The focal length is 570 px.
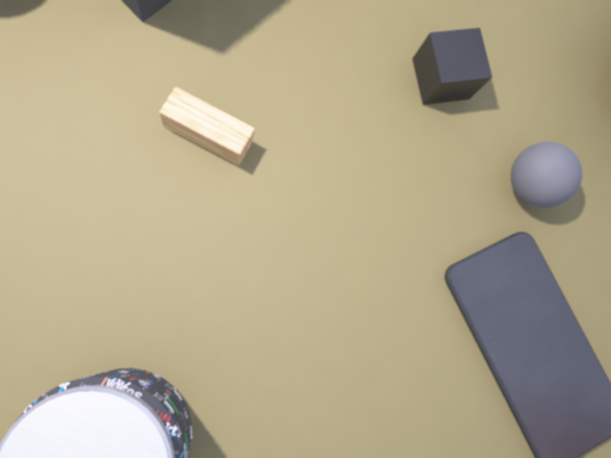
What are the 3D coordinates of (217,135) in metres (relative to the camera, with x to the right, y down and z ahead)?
(-0.060, -0.063, 0.389)

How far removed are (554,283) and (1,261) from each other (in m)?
0.390

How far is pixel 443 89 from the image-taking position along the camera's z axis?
421mm

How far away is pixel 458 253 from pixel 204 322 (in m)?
0.193

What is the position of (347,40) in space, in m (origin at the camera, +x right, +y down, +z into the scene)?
(0.032, -0.148, 0.448)

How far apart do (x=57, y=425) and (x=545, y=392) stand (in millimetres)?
322

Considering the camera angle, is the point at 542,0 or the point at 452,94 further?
the point at 542,0

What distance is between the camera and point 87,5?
1.386 ft

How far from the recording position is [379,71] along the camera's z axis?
1.467ft

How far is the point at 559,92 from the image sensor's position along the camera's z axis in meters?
0.467

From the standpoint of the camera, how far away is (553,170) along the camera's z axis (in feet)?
1.311

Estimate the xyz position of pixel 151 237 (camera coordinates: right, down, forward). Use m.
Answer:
(-0.107, 0.006, 0.397)

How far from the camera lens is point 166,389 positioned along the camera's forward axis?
13.26 inches

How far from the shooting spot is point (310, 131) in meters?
0.429

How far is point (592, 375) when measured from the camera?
41.6 centimetres

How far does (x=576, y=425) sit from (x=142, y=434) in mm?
308

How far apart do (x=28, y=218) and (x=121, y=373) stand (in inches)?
5.56

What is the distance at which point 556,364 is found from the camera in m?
0.414

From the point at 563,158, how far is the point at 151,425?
319 mm
